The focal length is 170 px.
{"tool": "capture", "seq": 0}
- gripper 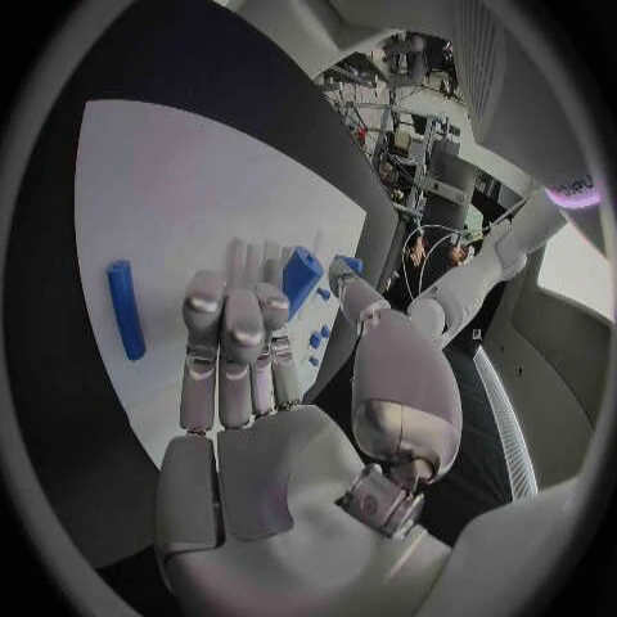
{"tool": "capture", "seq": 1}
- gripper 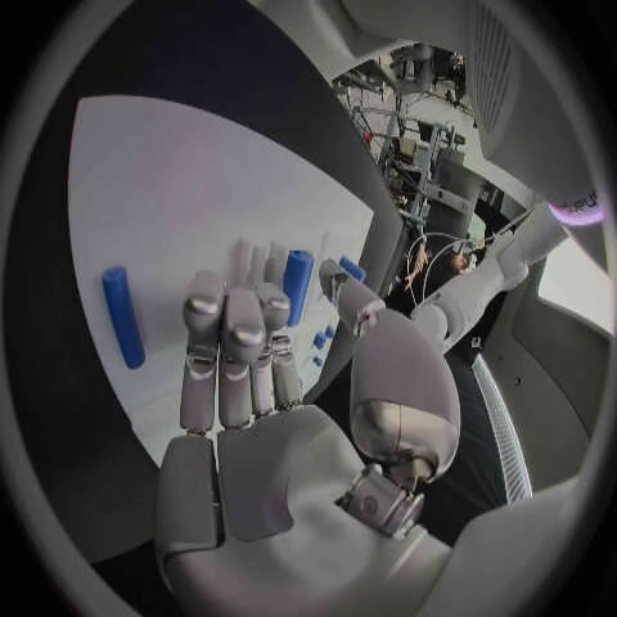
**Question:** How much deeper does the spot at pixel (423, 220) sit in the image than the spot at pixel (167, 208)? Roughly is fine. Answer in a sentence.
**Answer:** The distance from the camera to the spot at pixel (423, 220) exceeds that to the spot at pixel (167, 208) by 896 mm.

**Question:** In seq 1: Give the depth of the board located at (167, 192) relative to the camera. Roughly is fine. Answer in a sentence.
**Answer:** Seen from the camera, the board located at (167, 192) lies at a depth of 73 mm.

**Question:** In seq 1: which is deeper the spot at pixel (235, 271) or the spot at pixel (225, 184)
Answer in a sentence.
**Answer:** In terms of distance to the camera, between the spot at pixel (235, 271) and the spot at pixel (225, 184) the larger belongs to the spot at pixel (235, 271).

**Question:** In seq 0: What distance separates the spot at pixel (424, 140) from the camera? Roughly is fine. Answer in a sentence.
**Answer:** By my estimate, the spot at pixel (424, 140) is 817 mm from the camera.

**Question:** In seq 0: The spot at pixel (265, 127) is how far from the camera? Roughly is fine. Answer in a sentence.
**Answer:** From where the picture was taken, the spot at pixel (265, 127) is about 105 mm away.

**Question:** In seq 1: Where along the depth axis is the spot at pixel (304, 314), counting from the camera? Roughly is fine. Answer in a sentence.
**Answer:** The distance between the lens and the spot at pixel (304, 314) is 247 mm.

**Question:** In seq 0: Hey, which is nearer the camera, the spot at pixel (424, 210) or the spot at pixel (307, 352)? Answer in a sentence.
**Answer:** Between the spot at pixel (424, 210) and the spot at pixel (307, 352), the one closer to the camera is the spot at pixel (307, 352).

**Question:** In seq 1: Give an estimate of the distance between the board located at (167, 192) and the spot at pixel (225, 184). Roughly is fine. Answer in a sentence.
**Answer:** The vector from the board located at (167, 192) to the spot at pixel (225, 184) has a length of 39 mm.

